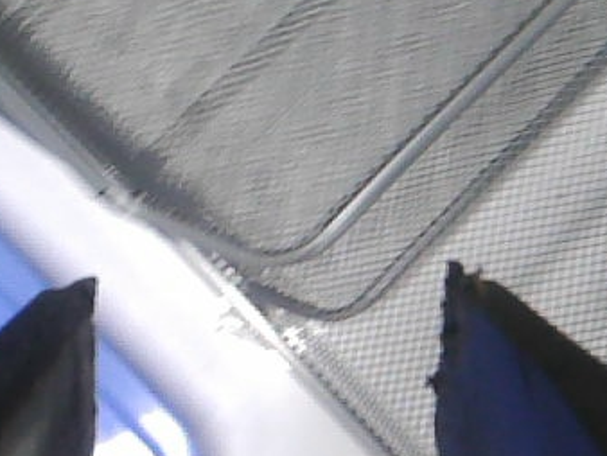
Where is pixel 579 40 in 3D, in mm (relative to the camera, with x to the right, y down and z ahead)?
(127, -87, 409)

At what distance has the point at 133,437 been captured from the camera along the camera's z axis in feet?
1.332

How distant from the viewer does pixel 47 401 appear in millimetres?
96

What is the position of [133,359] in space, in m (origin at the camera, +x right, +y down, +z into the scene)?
(-0.079, 0.061, 0.417)

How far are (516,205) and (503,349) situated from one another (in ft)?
1.046

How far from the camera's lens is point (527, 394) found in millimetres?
96

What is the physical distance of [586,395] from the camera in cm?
8.9

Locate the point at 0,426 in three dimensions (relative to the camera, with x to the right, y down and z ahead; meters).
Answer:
(-0.028, 0.018, 0.083)

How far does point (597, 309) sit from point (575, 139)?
3.02 inches

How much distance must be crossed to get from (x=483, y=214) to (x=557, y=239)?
0.111 feet

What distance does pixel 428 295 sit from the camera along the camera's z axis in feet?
1.356

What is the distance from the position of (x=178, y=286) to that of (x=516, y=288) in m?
0.155

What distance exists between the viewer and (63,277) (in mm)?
424

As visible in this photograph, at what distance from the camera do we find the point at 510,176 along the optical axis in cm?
41.0

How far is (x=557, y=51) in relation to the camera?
1.340 feet

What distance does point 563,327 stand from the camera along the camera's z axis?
40.4 centimetres

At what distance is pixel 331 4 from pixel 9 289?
0.624 feet

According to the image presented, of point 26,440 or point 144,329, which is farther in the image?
point 144,329
